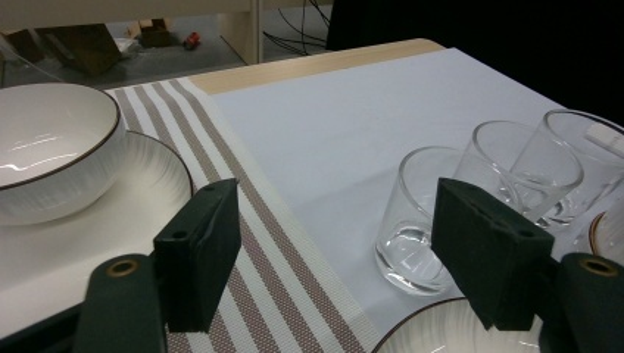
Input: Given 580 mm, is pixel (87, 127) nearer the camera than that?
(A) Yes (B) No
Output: A
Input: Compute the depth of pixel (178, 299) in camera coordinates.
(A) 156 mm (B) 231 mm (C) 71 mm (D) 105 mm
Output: C
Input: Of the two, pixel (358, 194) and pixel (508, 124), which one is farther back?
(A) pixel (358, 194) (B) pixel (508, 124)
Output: A
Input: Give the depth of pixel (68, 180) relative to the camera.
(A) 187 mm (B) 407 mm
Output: A
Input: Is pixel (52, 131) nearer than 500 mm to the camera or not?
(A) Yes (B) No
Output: A
